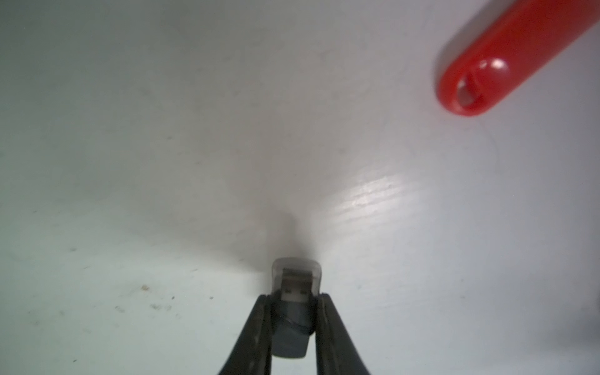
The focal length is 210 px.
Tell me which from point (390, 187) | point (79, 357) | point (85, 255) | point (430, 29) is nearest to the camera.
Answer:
point (430, 29)

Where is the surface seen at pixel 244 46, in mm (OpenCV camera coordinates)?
(-16, -39, 64)

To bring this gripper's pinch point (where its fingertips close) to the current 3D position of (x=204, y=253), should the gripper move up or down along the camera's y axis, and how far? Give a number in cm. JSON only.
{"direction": "up", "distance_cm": 1.9}

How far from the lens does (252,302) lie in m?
0.119

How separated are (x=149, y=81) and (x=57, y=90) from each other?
0.032 meters

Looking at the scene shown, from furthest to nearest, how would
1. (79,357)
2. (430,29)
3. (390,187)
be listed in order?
1. (79,357)
2. (390,187)
3. (430,29)

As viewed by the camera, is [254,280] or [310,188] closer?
[310,188]

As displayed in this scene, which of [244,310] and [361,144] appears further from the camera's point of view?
[244,310]

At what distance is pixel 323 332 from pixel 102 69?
10.9 centimetres

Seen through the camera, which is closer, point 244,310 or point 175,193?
point 175,193

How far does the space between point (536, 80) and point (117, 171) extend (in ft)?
0.491

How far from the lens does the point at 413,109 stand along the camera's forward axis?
7.0 centimetres

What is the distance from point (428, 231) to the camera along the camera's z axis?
91 mm

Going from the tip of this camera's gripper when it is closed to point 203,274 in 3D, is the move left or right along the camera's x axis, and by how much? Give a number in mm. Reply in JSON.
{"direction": "left", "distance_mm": 49}

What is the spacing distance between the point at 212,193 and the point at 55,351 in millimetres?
180

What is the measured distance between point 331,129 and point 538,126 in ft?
0.231

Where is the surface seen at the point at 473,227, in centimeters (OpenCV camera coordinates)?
(7.6, 1.7, 9.0)

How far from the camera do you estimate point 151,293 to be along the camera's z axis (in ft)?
0.381

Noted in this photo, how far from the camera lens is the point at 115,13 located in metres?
0.061

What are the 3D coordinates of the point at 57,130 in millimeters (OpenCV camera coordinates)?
(-87, -19, 76)

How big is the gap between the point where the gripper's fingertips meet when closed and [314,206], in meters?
0.043

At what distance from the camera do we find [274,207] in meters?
0.089

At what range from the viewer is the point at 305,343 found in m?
0.093

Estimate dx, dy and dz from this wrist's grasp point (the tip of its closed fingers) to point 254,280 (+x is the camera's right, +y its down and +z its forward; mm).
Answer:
(-23, -3, 16)

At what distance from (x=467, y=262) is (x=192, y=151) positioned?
0.130 metres

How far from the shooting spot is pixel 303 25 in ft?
0.199

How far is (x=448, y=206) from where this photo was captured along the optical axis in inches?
3.37
